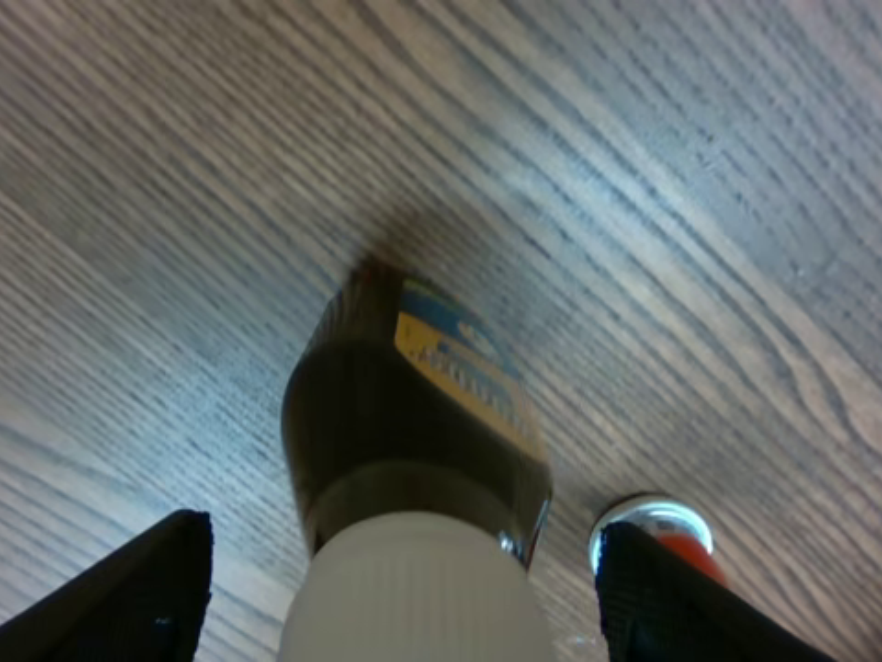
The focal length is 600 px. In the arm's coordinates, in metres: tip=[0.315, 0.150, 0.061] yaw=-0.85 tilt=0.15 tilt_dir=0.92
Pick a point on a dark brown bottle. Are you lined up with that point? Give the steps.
Dark brown bottle: pixel (410, 433)
Spot straight below the gripper: (407, 378)
Offset right in the image ≈ 0.001 m
Offset up in the image ≈ 0.023 m, ignoring height (the point only appears below the landing spot because of the viewpoint)
Image right, in the arm's axes = (cos(yaw), sin(yaw)) = (cos(-0.85), sin(-0.85)) = (0.660, -0.751)
Image up, in the arm's axes = (-sin(yaw), cos(yaw)) = (0.751, 0.660)
Move = offset right × image right + offset up × image up = 0.001 × (0.660, -0.751) + 0.023 × (0.751, 0.660) = (0.018, 0.014) m
Target = tip + move = (0.315, 0.150) + (0.018, 0.014) = (0.333, 0.164) m
Length of the move = √(0.018² + 0.014²) = 0.023 m
Lined up (within 0.02 m)? 0.023 ≥ 0.02, so no
